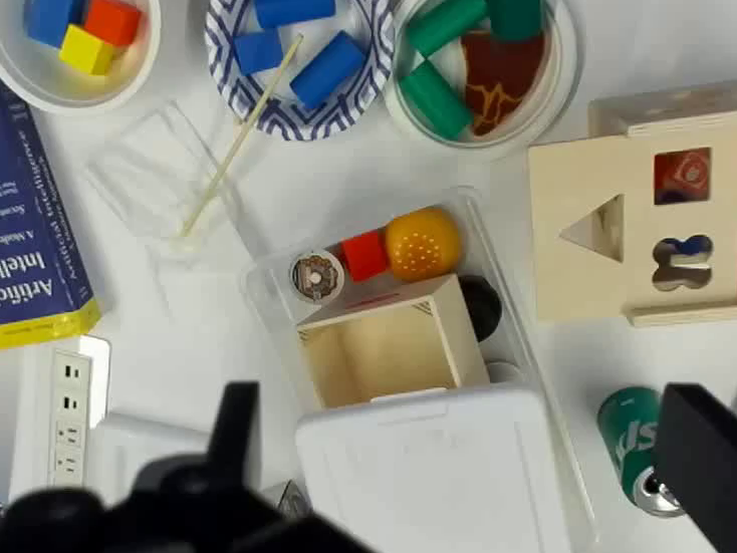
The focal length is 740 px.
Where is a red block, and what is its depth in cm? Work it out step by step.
Pixel: (114, 17)
Endpoints: (88, 11), (136, 30)
Apparent span = sqrt((136 - 88)**2 + (30 - 11)**2) = 52 px
True span ~ 4.0 cm
Distance = focal length * true span / apparent span = 740 * 4.0 / 52 = 56.9 cm
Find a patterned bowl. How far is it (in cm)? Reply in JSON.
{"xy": [293, 122], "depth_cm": 60.2}
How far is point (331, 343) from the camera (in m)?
0.690
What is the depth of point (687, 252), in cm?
51.4
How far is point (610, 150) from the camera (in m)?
0.478
